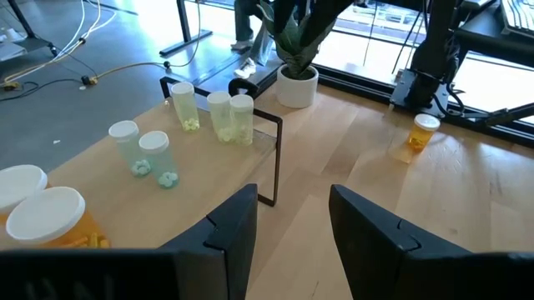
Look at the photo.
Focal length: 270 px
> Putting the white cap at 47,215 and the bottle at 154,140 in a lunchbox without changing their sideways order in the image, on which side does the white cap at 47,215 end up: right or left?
left
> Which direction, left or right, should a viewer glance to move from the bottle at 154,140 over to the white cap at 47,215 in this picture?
left
